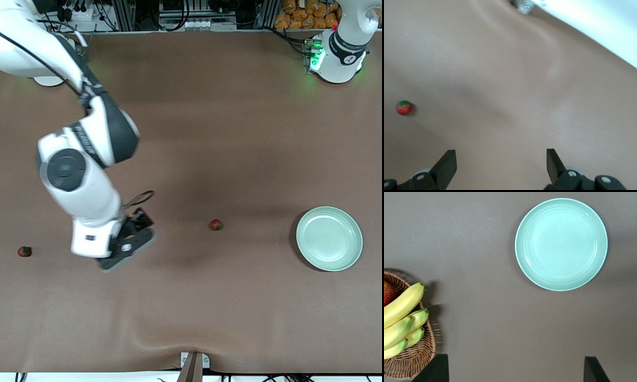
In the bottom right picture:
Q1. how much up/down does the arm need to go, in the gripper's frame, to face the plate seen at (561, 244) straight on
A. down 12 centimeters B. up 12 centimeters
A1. B. up 12 centimeters

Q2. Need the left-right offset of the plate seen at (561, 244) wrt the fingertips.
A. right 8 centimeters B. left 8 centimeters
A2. A. right 8 centimeters

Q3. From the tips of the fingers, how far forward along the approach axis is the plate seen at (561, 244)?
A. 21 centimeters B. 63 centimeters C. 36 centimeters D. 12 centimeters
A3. C. 36 centimeters

